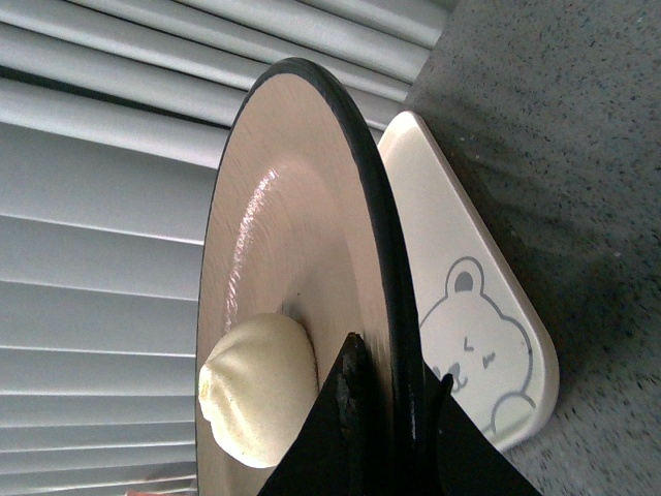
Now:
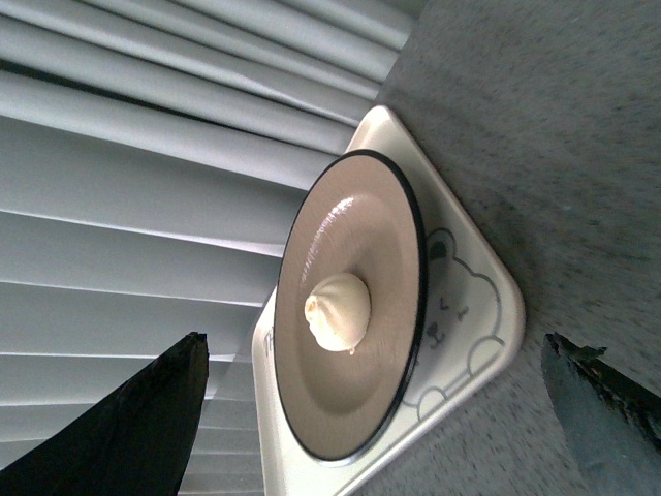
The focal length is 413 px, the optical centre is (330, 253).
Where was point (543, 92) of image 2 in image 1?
[596, 108]
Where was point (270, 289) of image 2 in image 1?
hidden
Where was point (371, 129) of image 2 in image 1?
[397, 136]
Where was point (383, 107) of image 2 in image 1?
[411, 114]
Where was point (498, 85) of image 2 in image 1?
[540, 95]
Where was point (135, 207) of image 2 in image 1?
[153, 213]
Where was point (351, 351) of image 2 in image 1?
hidden
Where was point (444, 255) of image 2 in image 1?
[470, 289]
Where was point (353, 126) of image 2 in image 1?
[380, 130]
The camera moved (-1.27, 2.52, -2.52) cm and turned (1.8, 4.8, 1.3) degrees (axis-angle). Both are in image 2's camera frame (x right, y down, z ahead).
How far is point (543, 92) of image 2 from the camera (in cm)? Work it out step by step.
Match in image 1: (596, 108)
Lens distortion: small
Corrected for the turn = (596, 108) rotated by (-1.8, -4.8, -1.3) degrees = (544, 124)
Shift in y = 124 − 92 = 32 px
Pixels from centre = 124 − 253 = -129 px
Depth = (focal length × move down − pixels from centre × move ahead) / shift = (413 × 2.52 − (-129) × (-2.52)) / 32 = (1040.76 − 325.08) / 32 = 715.68 / 32 = 22.4 cm
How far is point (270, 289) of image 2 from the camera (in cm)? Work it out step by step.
Match in image 1: hidden, so can't triangulate
Depth by eye ≈ 59.7 cm
